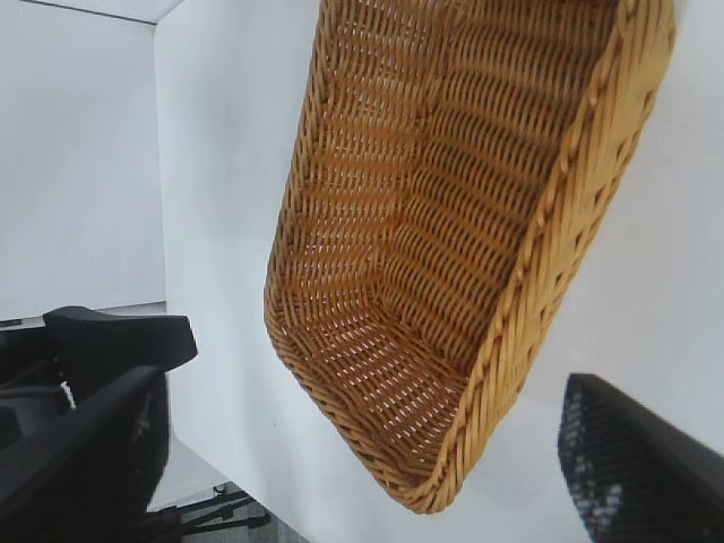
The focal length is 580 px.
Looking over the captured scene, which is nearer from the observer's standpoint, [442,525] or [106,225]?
[442,525]

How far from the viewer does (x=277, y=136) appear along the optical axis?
51.7cm

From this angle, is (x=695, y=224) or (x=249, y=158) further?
(x=249, y=158)

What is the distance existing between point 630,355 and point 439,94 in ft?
0.601

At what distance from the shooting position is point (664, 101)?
0.259 meters

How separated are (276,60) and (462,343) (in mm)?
306

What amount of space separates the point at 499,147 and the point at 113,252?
59.2 centimetres

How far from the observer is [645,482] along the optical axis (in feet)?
0.288

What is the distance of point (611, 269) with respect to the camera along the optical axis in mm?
283

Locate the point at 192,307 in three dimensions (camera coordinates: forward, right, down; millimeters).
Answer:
(696, -206, 59)

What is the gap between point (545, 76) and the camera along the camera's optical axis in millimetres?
301

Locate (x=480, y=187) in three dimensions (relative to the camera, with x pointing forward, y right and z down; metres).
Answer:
(0.335, 0.066, -0.041)

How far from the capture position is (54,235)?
0.709 meters

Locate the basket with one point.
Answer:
(565, 214)

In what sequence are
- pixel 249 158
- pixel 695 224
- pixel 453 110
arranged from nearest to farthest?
1. pixel 695 224
2. pixel 453 110
3. pixel 249 158

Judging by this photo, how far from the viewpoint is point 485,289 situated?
1.109ft

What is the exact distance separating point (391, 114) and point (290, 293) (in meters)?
0.130

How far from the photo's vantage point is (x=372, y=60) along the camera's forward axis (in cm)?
34.4
